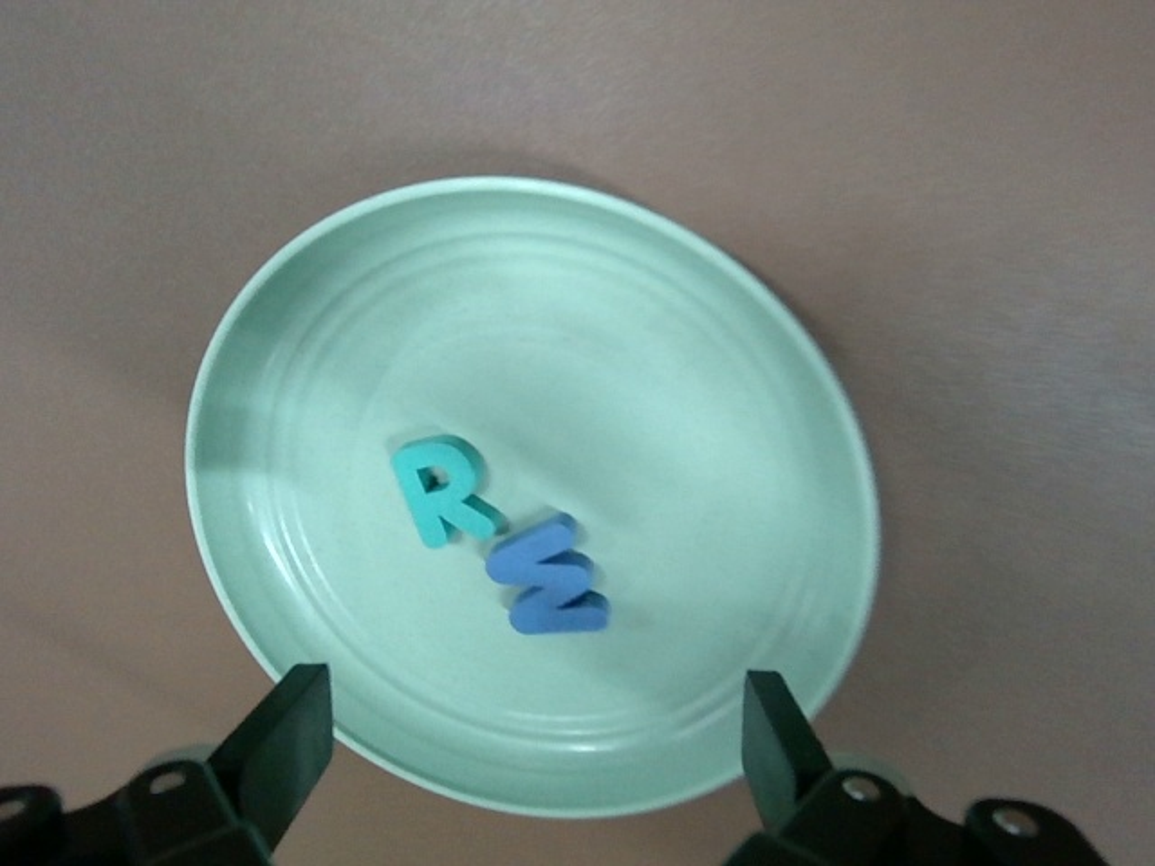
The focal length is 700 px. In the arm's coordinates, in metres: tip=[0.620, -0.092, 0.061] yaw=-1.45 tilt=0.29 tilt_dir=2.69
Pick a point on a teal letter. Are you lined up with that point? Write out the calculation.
Teal letter: at (439, 469)
Spot straight below the gripper: (577, 585)
Error right in the picture ≈ -0.043 m
Error up in the picture ≈ 0.034 m
Picture right, in the arm's axes = (cos(yaw), sin(yaw)) = (cos(-1.45), sin(-1.45)) = (0.121, -0.993)
Picture up, in the arm's axes = (-sin(yaw), cos(yaw)) = (0.993, 0.121)
Move = error right × picture right + error up × picture up = -0.043 × (0.121, -0.993) + 0.034 × (0.993, 0.121) = (0.029, 0.047) m
Goal = tip + move = (0.620, -0.092) + (0.029, 0.047) = (0.649, -0.045) m
Distance to move = √(0.029² + 0.047²) = 0.055 m
Lined up (within 0.02 m)? 0.055 ≥ 0.02, so no
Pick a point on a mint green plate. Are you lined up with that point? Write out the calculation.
Mint green plate: at (632, 386)
Spot straight below the gripper: (577, 585)
Error right in the picture ≈ 0.017 m
Error up in the picture ≈ 0.061 m
Picture right, in the arm's axes = (cos(yaw), sin(yaw)) = (cos(-1.45), sin(-1.45)) = (0.121, -0.993)
Picture up, in the arm's axes = (-sin(yaw), cos(yaw)) = (0.993, 0.121)
Move = error right × picture right + error up × picture up = 0.017 × (0.121, -0.993) + 0.061 × (0.993, 0.121) = (0.063, -0.010) m
Goal = tip + move = (0.620, -0.092) + (0.063, -0.010) = (0.683, -0.102) m
Distance to move = √(0.063² + (-0.010)²) = 0.064 m
Lined up (within 0.02 m)? 0.064 ≥ 0.02, so no
